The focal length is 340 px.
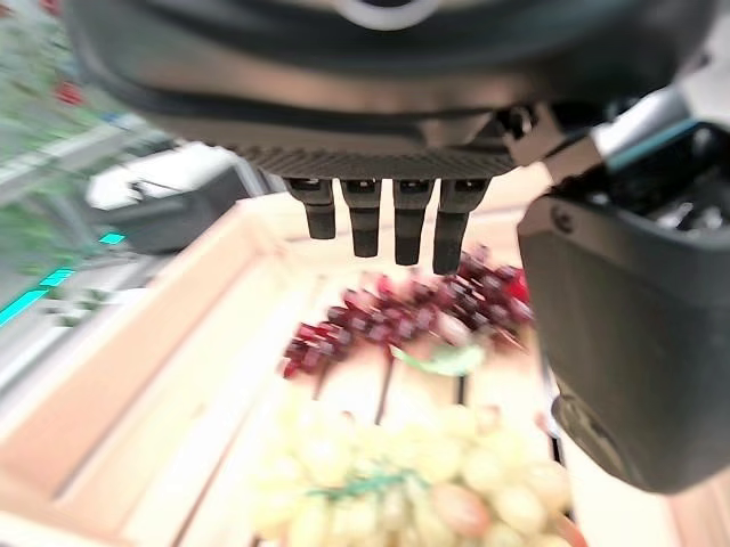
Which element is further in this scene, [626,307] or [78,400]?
[78,400]

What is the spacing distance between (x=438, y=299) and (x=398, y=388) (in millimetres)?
94

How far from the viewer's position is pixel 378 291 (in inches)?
14.36

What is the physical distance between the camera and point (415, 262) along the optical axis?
6.43 inches

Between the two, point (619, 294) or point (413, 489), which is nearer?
point (619, 294)

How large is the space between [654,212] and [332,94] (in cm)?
6.0

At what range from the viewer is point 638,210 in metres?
0.063

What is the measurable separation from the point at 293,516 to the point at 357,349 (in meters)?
0.147

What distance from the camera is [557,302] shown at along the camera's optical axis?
8.1 cm

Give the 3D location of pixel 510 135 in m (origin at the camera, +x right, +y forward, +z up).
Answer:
(0.023, 0.063, 0.027)

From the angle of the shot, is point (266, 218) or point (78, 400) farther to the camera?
point (266, 218)

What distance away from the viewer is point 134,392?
0.306 metres

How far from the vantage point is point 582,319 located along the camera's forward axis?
76 mm

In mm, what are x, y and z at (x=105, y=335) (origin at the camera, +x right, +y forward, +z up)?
(-239, 296, -45)

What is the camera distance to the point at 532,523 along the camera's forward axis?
191 mm

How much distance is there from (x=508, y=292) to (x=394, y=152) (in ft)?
0.902

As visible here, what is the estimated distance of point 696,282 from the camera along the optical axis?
0.056 meters

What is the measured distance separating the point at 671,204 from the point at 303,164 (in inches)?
2.82

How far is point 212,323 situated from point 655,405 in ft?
1.295

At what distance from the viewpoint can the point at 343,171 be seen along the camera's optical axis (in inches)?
3.11

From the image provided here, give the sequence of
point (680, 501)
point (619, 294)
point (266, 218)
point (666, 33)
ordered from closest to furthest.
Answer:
point (666, 33), point (619, 294), point (680, 501), point (266, 218)

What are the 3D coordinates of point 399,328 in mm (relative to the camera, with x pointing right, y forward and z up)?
(17, 326, -42)

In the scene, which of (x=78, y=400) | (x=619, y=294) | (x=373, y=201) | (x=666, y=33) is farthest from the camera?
(x=78, y=400)
